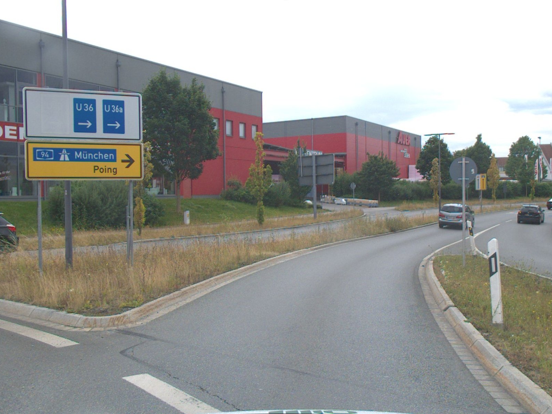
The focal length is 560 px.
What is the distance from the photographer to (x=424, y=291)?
10771 millimetres

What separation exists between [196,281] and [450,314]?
16.4 feet

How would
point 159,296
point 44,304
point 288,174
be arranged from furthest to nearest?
point 288,174 > point 159,296 > point 44,304

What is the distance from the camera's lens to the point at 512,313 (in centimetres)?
788

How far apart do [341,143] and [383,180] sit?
11740mm

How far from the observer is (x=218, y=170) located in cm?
5394

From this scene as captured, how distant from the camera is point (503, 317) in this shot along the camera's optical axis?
7014 millimetres

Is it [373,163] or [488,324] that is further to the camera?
[373,163]

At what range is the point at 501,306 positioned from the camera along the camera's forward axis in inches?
339

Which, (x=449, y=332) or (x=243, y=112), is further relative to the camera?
(x=243, y=112)

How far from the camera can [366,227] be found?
98.2 feet

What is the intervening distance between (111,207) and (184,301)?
23.3m

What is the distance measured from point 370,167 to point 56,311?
64.8 meters

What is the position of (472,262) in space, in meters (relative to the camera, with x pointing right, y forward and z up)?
(5.61, 15.86, -1.51)

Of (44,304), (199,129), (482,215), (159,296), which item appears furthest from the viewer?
(482,215)

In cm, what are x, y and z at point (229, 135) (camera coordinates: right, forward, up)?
(-462, 5562, 684)

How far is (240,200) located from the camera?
170 ft

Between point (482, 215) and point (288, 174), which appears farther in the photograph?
point (288, 174)

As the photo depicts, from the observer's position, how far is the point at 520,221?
44.7 m

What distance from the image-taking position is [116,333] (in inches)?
272

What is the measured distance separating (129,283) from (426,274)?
7505 mm

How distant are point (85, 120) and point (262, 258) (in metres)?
7.24

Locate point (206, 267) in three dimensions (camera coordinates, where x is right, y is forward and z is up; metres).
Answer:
(-1.57, 12.63, -1.29)
